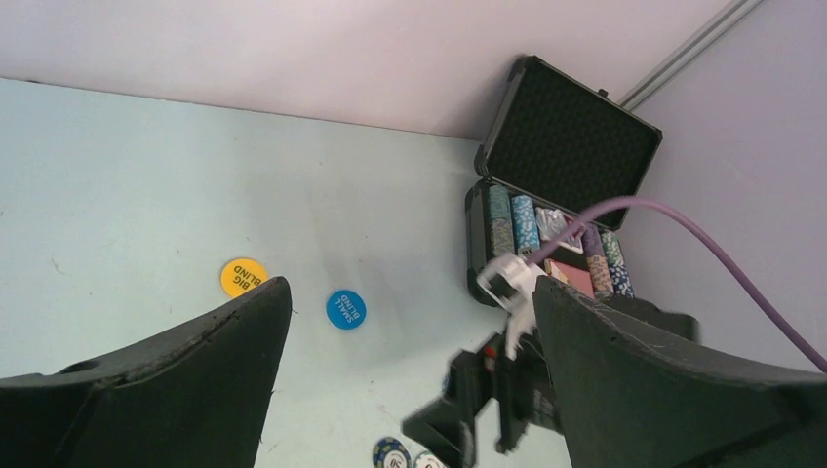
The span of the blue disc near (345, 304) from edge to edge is 49 mm.
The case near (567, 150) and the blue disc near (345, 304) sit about 481 mm from each other.
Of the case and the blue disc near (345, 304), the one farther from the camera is the case.
